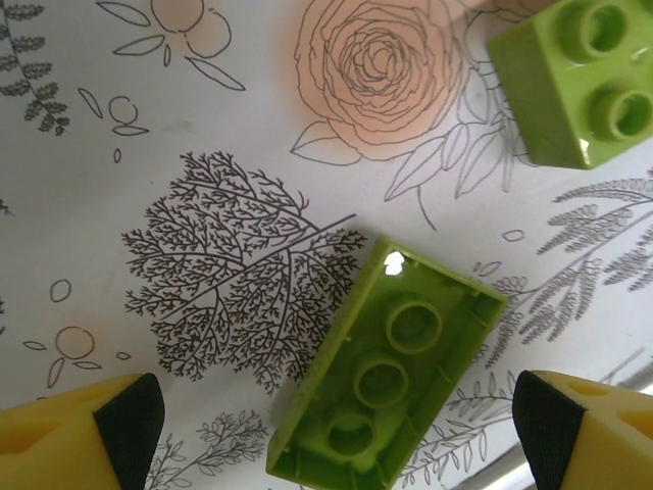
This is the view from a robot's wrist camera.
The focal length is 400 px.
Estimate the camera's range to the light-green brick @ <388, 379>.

3.8 in.

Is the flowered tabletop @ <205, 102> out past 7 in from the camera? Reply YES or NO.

NO.

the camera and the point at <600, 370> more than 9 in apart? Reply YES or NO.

NO.

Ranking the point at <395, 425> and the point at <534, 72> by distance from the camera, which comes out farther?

The point at <395, 425>.

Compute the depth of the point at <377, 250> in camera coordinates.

3.7 in.

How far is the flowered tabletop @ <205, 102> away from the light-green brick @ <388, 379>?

3.0 in.

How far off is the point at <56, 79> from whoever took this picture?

3.3 in.

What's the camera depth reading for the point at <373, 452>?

4.2 in.

